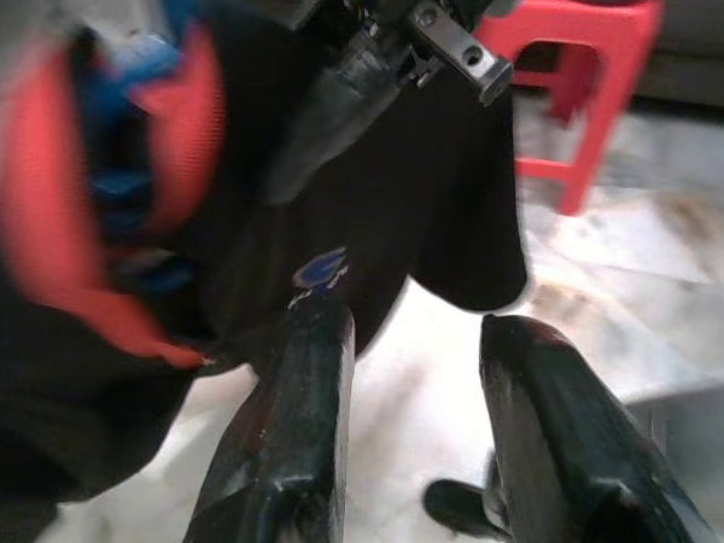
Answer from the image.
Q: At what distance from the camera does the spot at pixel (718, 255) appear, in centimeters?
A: 100.2 centimeters
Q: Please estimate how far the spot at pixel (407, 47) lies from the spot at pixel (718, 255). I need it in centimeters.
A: 110.4 centimeters
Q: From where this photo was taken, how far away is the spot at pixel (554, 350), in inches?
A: 2.9 inches
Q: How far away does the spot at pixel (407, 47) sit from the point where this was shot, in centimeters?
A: 18.0 centimeters
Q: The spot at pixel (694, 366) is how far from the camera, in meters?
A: 0.869 meters
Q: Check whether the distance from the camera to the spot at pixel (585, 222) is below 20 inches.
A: Nope
